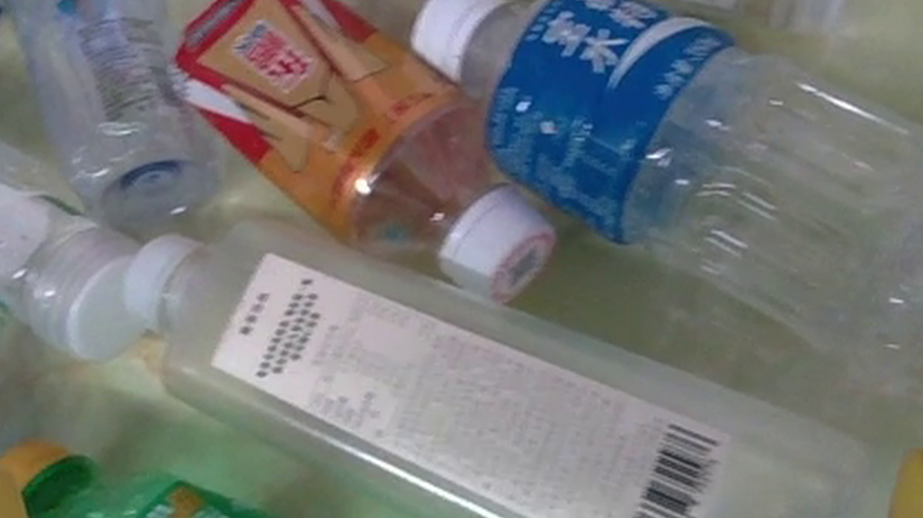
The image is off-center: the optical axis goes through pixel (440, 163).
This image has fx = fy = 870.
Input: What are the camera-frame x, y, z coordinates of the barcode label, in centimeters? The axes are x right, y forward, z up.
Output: (0.9, 19.7, -6.0)
